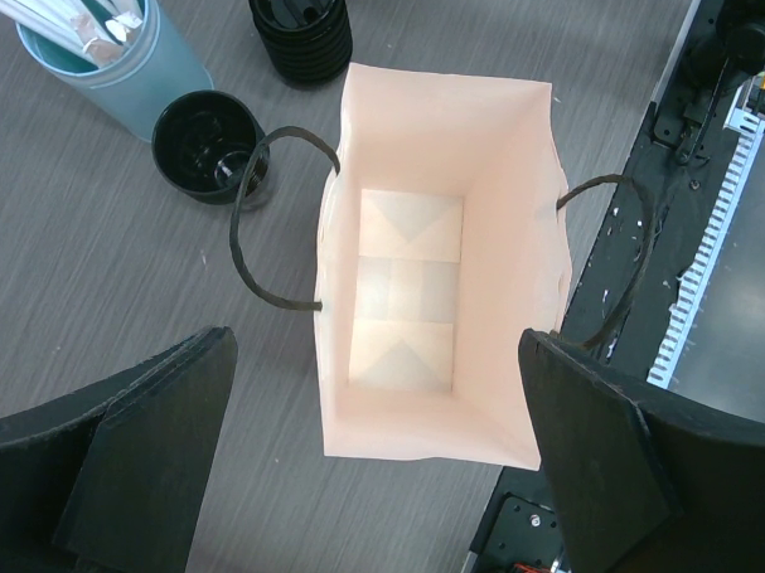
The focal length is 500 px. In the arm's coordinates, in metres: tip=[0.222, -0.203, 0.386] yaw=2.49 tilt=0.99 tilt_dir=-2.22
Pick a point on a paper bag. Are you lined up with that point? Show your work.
Paper bag: at (445, 257)
Where the gripper would land if lowered straight down: (382, 334)
Offset right in the picture ≈ 0.067 m
Offset up in the picture ≈ 0.080 m
Picture right, in the arm's axes = (cos(yaw), sin(yaw)) = (cos(2.49), sin(2.49)) = (-0.795, 0.606)
Picture up, in the arm's axes = (-sin(yaw), cos(yaw)) = (-0.606, -0.795)
Move = offset right * picture right + offset up * picture up = 0.067 * (-0.795, 0.606) + 0.080 * (-0.606, -0.795) = (-0.102, -0.023) m
New position = tip + move = (0.222, -0.203) + (-0.102, -0.023) = (0.120, -0.226) m
Distance to move = sqrt((-0.102)^2 + (-0.023)^2) = 0.105 m
Lined up (within 0.02 m)? 0.105 >= 0.02, so no
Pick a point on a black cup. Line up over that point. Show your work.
Black cup: at (207, 134)
Where the gripper would land if lowered straight down: (382, 334)
Offset right in the picture ≈ -0.159 m
Offset up in the picture ≈ 0.182 m
Picture right, in the arm's axes = (cos(yaw), sin(yaw)) = (cos(2.49), sin(2.49)) = (-0.795, 0.606)
Picture up, in the arm's axes = (-sin(yaw), cos(yaw)) = (-0.606, -0.795)
Move = offset right * picture right + offset up * picture up = -0.159 * (-0.795, 0.606) + 0.182 * (-0.606, -0.795) = (0.016, -0.241) m
New position = tip + move = (0.222, -0.203) + (0.016, -0.241) = (0.238, -0.444) m
Distance to move = sqrt(0.016^2 + (-0.241)^2) = 0.242 m
Lined up already (within 0.02 m)? 0.242 >= 0.02, so no
